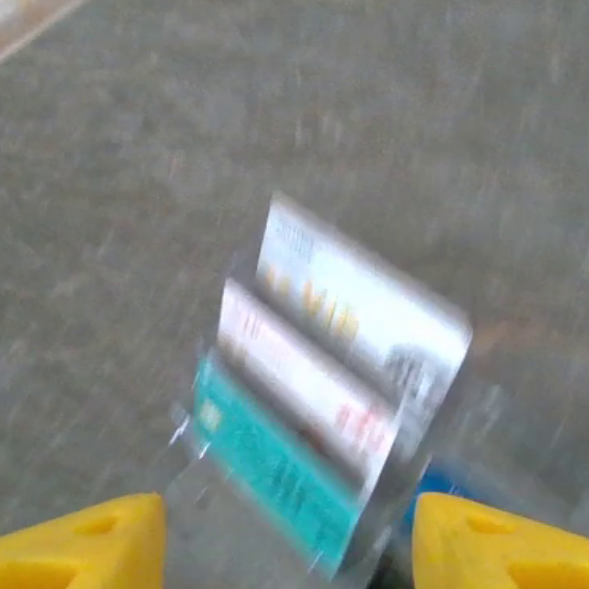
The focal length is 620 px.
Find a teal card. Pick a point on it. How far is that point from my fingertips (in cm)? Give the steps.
Where the fingertips would meet: at (291, 523), depth ≈ 9.3 cm
Teal card: at (280, 473), depth ≈ 23.3 cm
Forward = object depth - fingertip depth = 23.3 - 9.3 = 14.0 cm
Right of the fingertips ≈ -0.4 cm
Down from the fingertips ≈ 3.4 cm
Straight-line distance = sqrt(forward^2 + right^2 + down^2) = sqrt(14.0^2 + (-0.4)^2 + 3.4^2) = 14.4 cm
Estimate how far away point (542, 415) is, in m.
0.276
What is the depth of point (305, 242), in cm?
21.7
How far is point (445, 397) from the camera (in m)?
0.195
